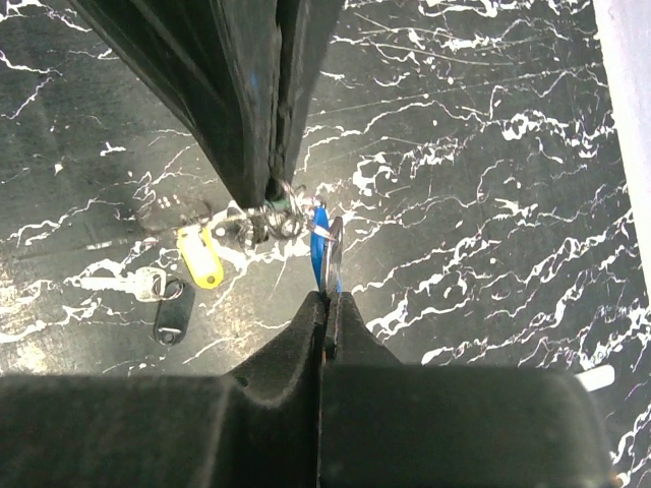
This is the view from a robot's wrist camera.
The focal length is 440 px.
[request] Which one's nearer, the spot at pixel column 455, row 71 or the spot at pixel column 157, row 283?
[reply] spot at pixel column 157, row 283
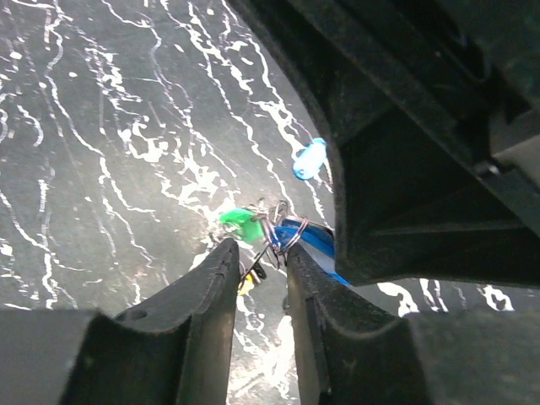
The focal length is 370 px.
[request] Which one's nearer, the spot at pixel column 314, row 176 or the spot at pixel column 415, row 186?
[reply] spot at pixel column 415, row 186
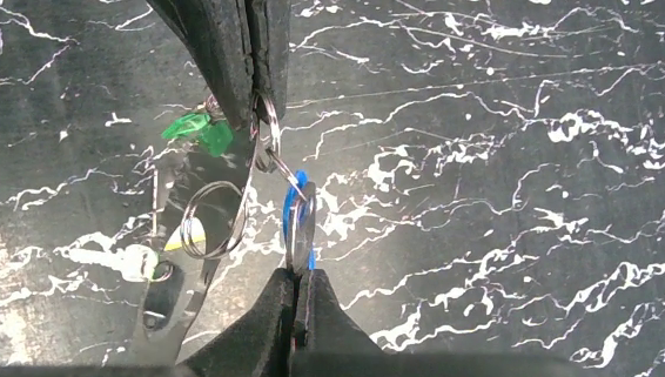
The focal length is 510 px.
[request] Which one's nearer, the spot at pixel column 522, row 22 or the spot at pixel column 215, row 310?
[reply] spot at pixel column 215, row 310
